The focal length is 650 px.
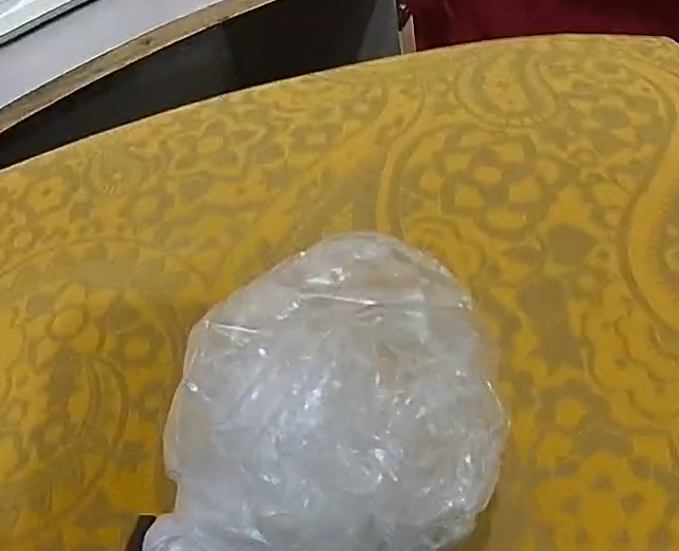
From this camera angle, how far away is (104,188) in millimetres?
216

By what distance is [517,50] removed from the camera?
0.240 meters

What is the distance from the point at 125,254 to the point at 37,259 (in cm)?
3.5

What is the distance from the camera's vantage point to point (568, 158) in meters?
0.191

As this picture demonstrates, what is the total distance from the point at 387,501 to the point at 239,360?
0.032m

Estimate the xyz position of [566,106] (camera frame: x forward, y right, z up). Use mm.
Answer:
(211, 78, 60)

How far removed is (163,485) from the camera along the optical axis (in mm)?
136

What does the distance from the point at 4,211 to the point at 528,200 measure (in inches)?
7.11

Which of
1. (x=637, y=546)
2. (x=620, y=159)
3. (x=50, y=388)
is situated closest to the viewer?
(x=637, y=546)

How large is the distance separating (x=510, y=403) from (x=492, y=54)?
15.4cm

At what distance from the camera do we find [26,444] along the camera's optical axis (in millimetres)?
148

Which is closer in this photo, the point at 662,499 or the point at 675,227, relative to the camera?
the point at 662,499

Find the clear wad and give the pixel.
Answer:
[339,447]

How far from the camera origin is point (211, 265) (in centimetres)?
18.1

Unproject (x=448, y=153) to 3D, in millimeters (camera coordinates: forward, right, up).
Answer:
(199, 34, 38)

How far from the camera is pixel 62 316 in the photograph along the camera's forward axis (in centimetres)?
17.7

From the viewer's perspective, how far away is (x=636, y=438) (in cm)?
12.7
